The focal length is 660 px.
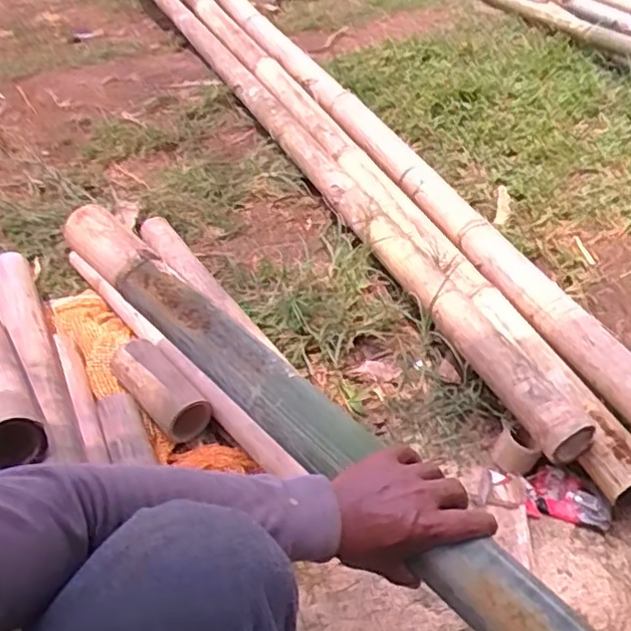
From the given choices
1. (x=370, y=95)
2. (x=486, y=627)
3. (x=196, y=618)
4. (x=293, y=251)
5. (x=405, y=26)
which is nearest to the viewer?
(x=196, y=618)

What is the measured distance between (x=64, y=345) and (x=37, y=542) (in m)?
0.76

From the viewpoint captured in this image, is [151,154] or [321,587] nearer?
[321,587]

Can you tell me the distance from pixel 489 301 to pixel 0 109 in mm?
1403

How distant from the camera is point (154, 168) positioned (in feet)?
5.16

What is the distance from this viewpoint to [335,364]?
1062 mm

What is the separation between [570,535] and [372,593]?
28.2 cm

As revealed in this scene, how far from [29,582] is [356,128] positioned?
1.29 metres

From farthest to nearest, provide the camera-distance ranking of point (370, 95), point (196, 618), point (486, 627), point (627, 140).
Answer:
point (370, 95), point (627, 140), point (486, 627), point (196, 618)

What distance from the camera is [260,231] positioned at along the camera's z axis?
1372mm

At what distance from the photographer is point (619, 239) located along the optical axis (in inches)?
51.64

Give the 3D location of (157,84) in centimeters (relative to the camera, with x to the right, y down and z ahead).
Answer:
(-44.6, -65.1, 186.9)

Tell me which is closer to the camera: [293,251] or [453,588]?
[453,588]

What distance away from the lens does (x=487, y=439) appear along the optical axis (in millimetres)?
978

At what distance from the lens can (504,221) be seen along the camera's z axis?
1.33m

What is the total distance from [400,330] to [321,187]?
1.284 ft

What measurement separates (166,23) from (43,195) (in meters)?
1.35

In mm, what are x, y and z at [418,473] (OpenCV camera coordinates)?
(92, 141, 590)

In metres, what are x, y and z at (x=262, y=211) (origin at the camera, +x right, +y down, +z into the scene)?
(-0.112, -0.220, 1.403)

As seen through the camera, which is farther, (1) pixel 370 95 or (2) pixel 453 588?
(1) pixel 370 95

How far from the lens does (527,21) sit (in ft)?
6.76

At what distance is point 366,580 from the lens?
79.1cm

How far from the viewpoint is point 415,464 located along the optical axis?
1.980 ft
